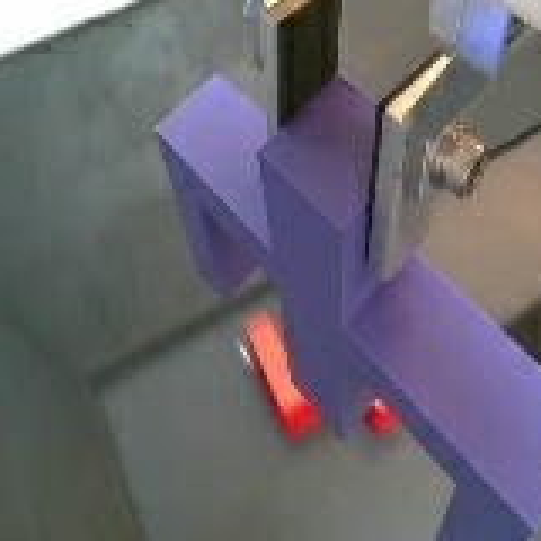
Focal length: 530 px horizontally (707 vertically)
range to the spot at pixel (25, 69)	43.5 cm
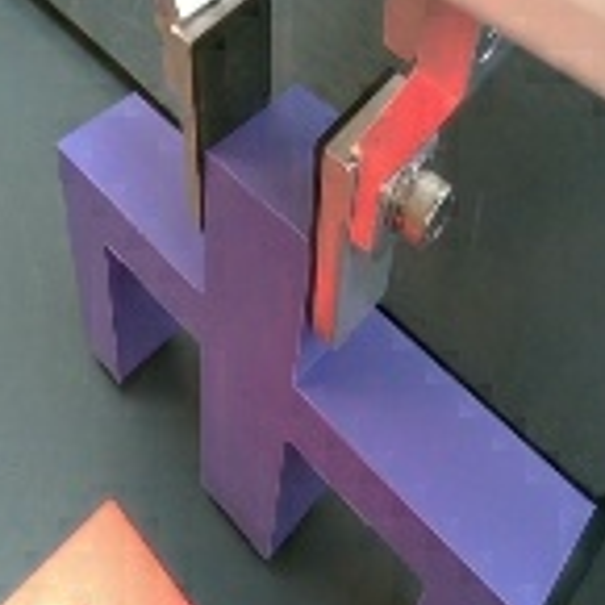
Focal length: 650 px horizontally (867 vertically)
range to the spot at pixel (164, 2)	13.2 cm
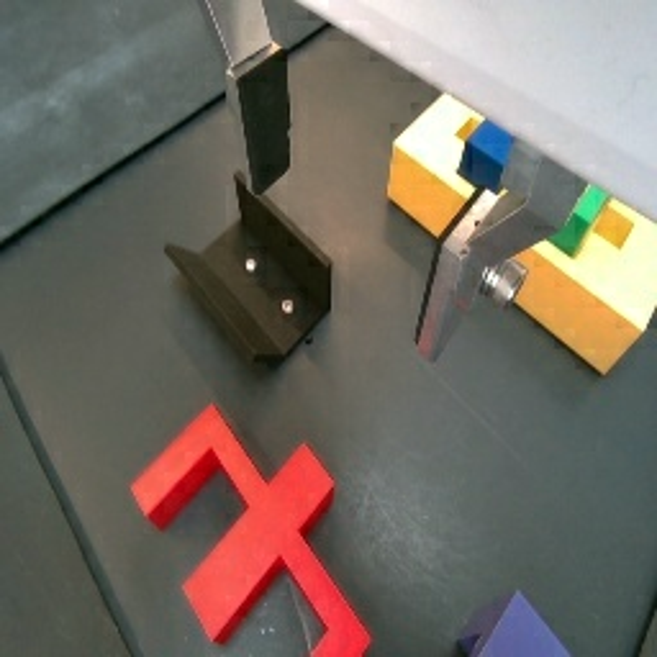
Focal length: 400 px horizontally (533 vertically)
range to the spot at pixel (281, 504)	26.0 cm
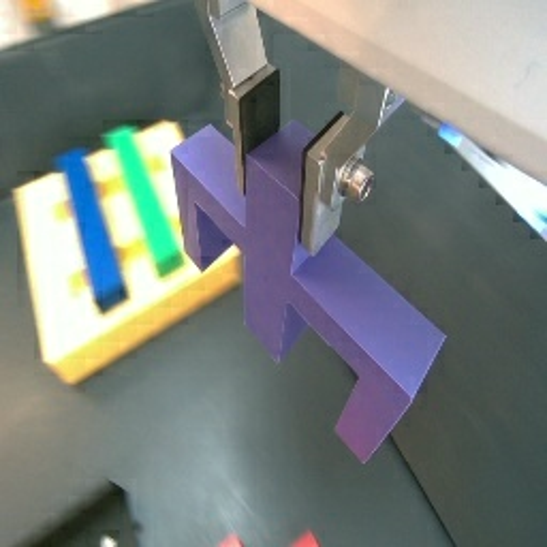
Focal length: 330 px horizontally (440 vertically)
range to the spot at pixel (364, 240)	40.2 cm
